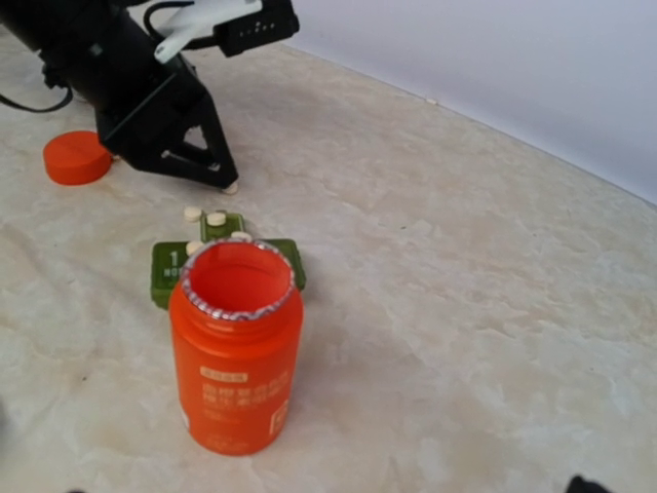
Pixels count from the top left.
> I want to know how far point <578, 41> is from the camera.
About 470 millimeters.
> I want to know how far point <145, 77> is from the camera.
About 296 millimeters.
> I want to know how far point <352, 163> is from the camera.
About 443 millimeters.
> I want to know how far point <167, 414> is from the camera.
About 255 millimeters.
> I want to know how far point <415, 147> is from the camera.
About 478 millimeters.
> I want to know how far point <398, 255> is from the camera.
About 367 millimeters.
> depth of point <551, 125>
About 531 millimeters.
